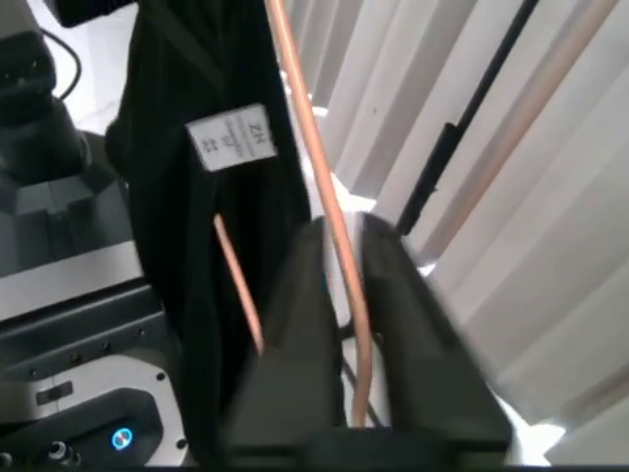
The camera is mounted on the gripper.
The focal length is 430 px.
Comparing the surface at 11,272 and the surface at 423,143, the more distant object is the surface at 423,143.
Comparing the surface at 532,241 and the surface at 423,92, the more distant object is the surface at 423,92.
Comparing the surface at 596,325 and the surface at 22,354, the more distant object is the surface at 596,325.
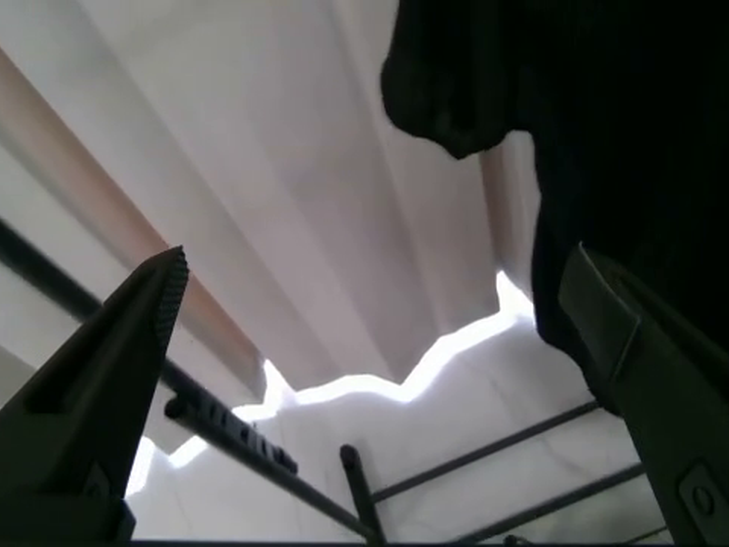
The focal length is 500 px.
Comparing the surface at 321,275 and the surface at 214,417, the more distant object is the surface at 321,275.
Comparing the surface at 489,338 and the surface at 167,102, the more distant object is the surface at 489,338.
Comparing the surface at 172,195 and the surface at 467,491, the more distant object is the surface at 467,491.
